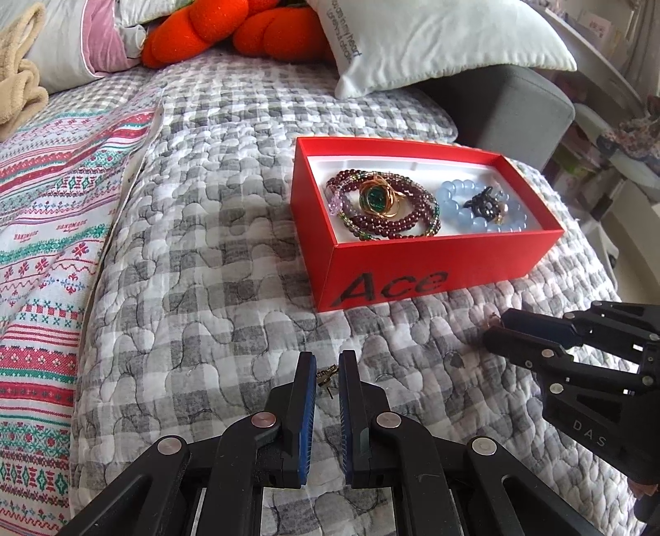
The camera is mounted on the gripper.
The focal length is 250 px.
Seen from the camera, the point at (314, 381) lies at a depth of 10.4 cm.
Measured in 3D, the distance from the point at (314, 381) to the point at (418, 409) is 7.5 cm.
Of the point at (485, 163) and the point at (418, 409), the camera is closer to the point at (418, 409).
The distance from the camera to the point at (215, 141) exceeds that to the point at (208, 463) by 19.8 cm.
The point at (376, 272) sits 15.1 cm from the camera.
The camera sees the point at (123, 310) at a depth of 15.2 cm.
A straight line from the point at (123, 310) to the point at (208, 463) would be 13.3 cm long.
